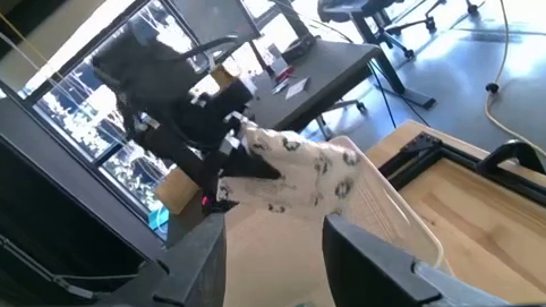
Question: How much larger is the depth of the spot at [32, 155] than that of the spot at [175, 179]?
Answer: 1.40 m

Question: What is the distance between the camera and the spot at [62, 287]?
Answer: 0.64 m

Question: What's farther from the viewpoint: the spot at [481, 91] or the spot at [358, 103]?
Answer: The spot at [358, 103]

